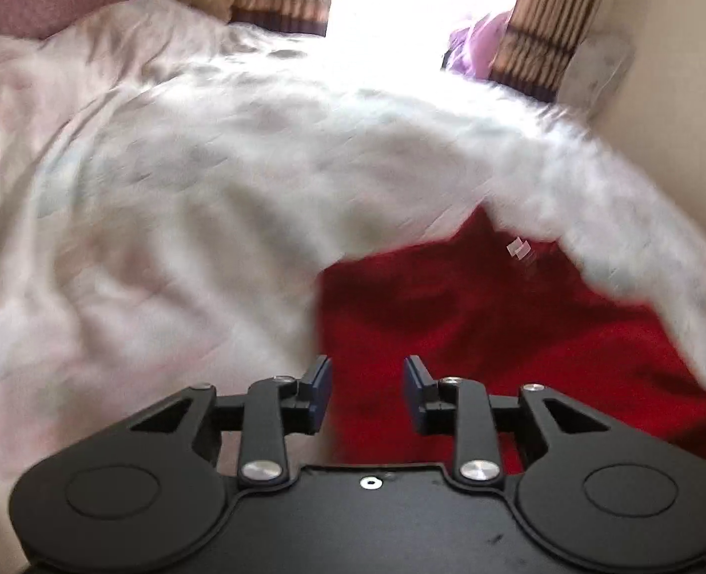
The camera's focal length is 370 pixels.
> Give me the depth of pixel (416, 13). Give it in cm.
207 centimeters.
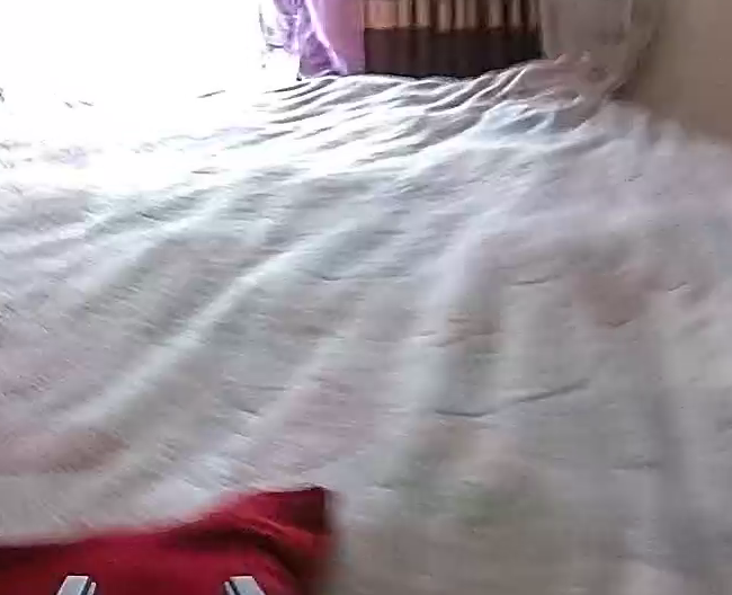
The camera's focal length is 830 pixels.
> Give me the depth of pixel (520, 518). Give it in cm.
33 centimeters.
